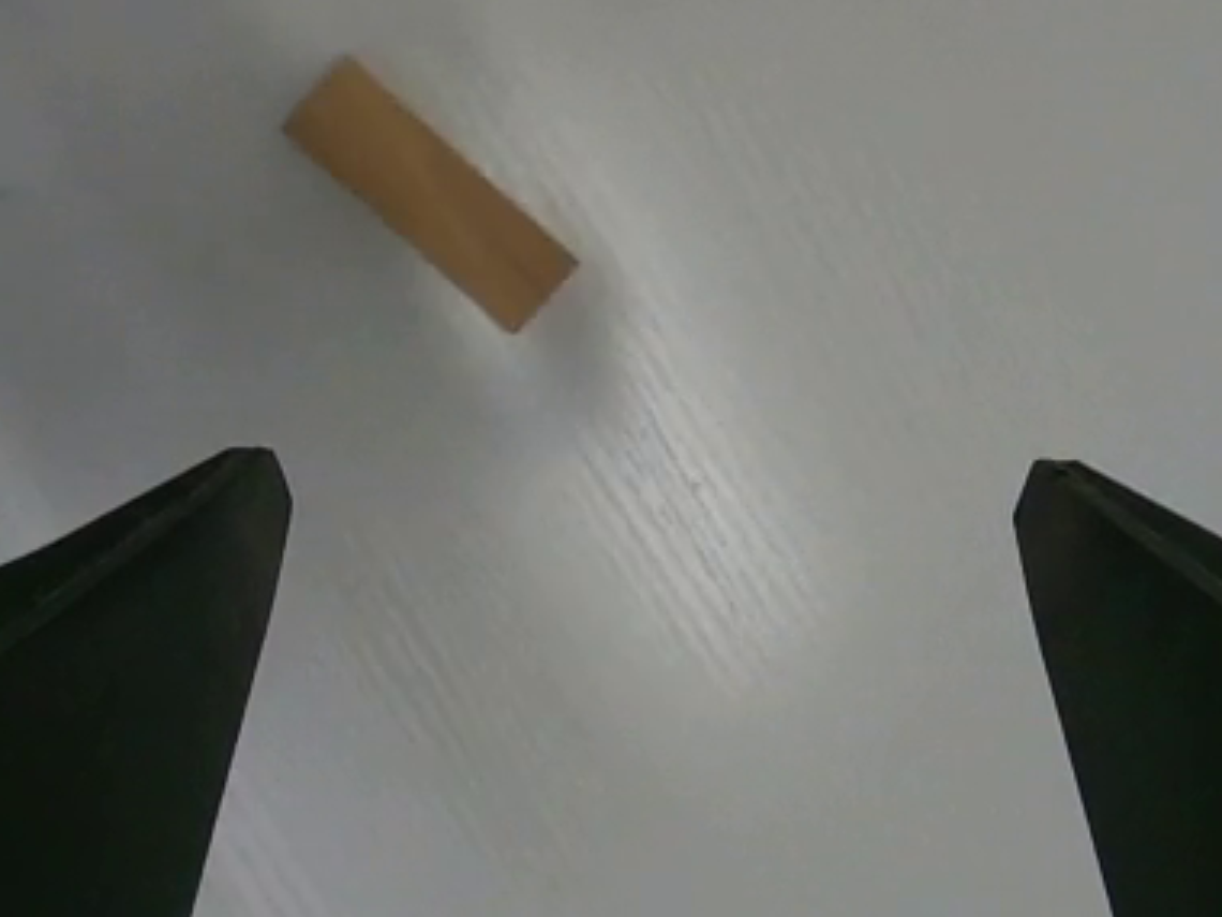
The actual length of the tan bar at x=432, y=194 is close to 0.076 m.
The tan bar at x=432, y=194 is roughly 0.023 m across.
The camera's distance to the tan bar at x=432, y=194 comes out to 0.305 m.
